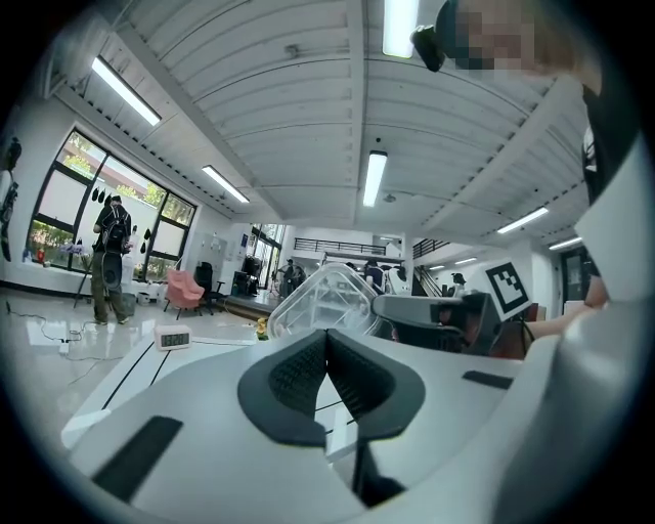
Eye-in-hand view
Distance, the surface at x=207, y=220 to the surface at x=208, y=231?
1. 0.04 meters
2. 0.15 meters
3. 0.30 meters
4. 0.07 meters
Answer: 3
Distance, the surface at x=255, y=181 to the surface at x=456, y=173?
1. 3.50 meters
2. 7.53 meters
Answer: 1
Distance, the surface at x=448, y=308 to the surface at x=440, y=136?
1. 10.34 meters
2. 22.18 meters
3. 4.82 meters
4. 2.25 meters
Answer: 4
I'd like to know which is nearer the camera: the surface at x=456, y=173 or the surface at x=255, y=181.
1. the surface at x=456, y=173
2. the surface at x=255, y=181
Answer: 1
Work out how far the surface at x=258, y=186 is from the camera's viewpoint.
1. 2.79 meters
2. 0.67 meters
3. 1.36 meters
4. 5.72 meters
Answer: 1
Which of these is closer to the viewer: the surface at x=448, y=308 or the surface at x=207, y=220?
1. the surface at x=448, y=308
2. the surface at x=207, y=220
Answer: 1
